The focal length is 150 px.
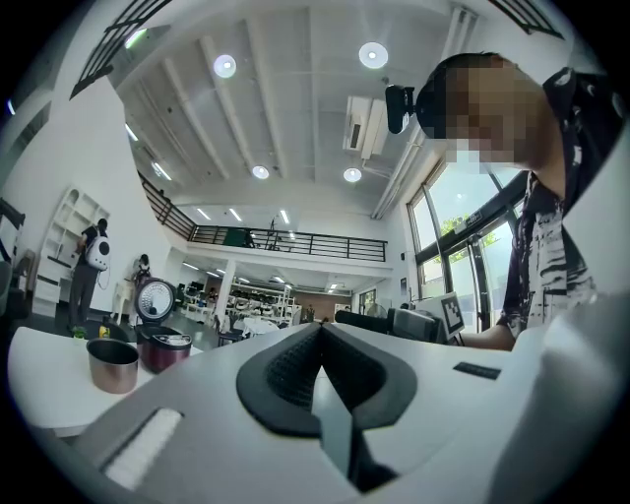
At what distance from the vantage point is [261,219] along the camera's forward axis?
26.193ft

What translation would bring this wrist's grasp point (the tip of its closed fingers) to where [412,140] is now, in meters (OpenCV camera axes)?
(2.208, -2.608, 2.523)

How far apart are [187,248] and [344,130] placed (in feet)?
23.22

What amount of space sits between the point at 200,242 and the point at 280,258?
145.83 inches

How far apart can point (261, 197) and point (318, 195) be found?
2459 mm

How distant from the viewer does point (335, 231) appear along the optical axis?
5.52 meters

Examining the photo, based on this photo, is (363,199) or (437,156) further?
(363,199)

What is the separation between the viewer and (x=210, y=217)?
8017 mm

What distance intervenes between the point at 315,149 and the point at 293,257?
376.4 cm

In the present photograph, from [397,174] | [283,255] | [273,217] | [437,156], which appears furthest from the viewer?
[273,217]

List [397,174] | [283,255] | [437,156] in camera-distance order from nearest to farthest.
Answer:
[437,156], [397,174], [283,255]

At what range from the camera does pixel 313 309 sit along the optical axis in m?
9.24

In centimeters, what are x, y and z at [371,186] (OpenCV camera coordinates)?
(222.0, -261.1, 562.7)

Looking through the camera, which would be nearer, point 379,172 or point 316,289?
point 379,172

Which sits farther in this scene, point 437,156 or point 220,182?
point 220,182

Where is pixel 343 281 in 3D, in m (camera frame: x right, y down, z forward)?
(1.124, 1.346, 6.359)

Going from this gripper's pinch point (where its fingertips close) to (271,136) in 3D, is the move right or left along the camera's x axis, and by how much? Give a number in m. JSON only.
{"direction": "left", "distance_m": 1.639}

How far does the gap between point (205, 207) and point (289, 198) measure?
5323 millimetres

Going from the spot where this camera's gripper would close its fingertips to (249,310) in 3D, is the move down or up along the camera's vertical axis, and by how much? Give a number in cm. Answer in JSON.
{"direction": "down", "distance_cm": 197.6}

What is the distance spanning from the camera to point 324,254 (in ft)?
17.09

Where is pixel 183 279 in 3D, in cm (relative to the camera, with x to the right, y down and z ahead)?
(-753.3, 163.0, 666.9)

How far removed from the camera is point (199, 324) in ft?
12.82

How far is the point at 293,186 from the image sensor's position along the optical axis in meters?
6.09

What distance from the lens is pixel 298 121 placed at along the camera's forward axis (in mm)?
3794

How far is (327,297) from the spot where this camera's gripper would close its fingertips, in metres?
9.84

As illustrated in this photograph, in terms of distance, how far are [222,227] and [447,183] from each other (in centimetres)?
753.5

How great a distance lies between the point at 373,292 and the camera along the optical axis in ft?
21.18
